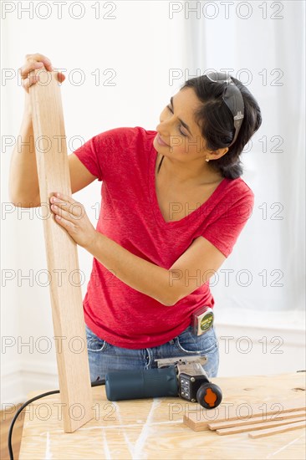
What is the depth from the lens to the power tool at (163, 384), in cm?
138.0
